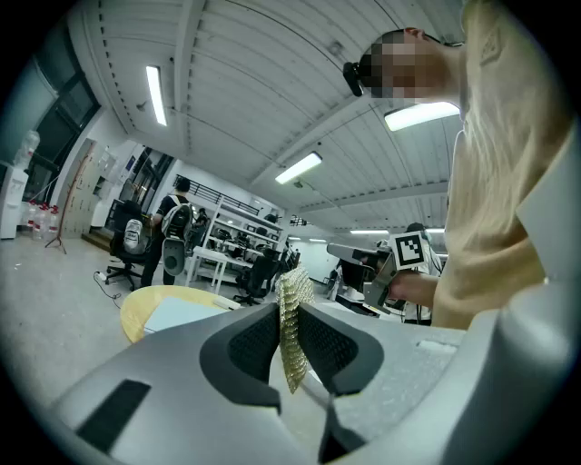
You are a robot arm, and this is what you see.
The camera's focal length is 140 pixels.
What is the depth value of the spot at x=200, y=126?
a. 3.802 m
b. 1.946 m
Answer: b. 1.946 m
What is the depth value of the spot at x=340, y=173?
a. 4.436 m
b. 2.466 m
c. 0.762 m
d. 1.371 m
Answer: b. 2.466 m
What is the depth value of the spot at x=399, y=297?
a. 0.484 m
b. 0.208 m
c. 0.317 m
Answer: b. 0.208 m
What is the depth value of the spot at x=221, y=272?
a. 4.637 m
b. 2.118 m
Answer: b. 2.118 m
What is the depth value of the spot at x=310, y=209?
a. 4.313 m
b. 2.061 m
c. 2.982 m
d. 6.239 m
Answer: a. 4.313 m
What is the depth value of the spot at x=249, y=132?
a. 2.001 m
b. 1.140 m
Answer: a. 2.001 m
